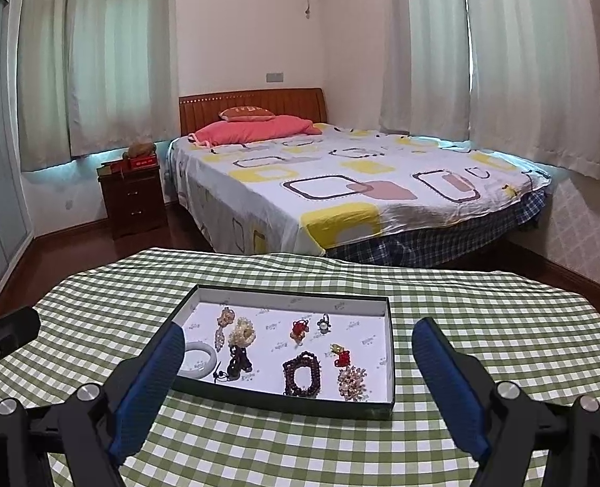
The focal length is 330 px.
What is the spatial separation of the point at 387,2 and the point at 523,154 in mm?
1374

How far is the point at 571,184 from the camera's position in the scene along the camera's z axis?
1180 millimetres

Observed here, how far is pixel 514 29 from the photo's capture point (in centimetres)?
110.5

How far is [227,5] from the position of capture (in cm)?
216.6

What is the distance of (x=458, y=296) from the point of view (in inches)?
20.77

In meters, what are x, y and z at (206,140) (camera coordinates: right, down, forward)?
(-0.657, -0.725, 2.126)

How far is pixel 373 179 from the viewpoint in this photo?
41.18 inches

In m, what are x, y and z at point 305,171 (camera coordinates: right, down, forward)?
(0.018, -0.258, 1.140)

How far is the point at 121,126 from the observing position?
6.834 feet

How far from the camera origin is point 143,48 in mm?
1932

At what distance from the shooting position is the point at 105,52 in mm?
1781

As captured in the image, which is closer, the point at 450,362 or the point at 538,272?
the point at 450,362

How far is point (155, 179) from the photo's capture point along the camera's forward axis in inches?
82.50

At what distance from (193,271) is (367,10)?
247.3cm

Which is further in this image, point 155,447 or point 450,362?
point 155,447

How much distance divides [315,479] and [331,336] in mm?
228

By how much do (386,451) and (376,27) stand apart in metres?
2.608

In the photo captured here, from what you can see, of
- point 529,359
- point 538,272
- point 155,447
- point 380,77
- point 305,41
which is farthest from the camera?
point 305,41

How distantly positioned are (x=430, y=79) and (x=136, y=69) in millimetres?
2100

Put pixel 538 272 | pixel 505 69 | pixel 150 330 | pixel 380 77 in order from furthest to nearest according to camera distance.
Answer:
1. pixel 380 77
2. pixel 538 272
3. pixel 505 69
4. pixel 150 330

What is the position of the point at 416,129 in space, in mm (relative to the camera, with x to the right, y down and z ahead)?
(759, -743, 1919)

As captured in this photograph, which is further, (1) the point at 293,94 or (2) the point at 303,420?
(1) the point at 293,94

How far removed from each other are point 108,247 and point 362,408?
7.189ft
